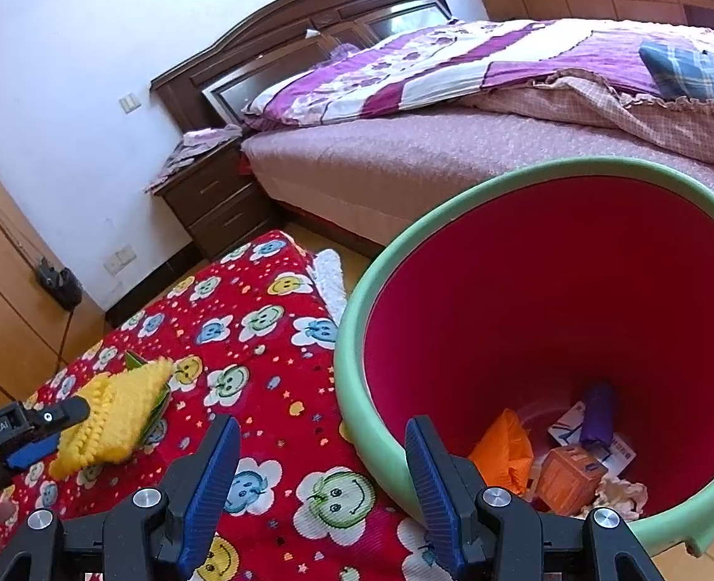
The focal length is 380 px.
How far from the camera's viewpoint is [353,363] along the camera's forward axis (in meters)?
0.174

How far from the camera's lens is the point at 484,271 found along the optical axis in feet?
0.900

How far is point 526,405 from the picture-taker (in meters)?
0.347

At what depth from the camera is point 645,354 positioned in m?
0.255

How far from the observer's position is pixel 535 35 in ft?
3.868

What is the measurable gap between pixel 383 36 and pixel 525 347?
240.3cm

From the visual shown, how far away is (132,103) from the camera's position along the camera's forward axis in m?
1.529

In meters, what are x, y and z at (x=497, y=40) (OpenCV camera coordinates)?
(0.605, -1.051, 1.286)

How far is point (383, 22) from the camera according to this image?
2032 millimetres

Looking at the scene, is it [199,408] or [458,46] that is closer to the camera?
[199,408]

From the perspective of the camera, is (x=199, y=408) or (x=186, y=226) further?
(x=186, y=226)

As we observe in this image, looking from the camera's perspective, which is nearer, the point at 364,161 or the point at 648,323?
the point at 648,323

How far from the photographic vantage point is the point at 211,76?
167.4 cm

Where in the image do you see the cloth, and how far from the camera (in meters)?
[273,552], 0.136 meters

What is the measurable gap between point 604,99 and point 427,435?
0.628m

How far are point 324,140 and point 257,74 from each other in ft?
3.351

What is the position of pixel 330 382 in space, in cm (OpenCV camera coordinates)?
(-1.4, 4.9, 20.3)

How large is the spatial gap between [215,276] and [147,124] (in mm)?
1743

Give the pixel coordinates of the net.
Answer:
[117,415]
